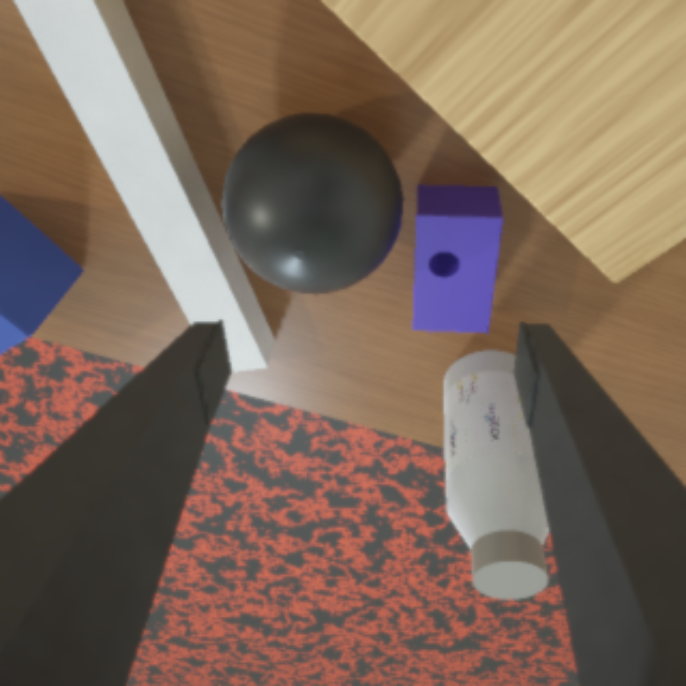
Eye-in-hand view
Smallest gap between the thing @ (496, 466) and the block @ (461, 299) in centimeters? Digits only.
3.5
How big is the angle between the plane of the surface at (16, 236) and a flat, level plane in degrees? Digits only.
90
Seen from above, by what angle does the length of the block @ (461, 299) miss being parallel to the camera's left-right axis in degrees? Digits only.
87
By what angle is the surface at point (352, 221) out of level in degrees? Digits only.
37
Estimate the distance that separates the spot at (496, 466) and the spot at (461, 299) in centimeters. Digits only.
7.3
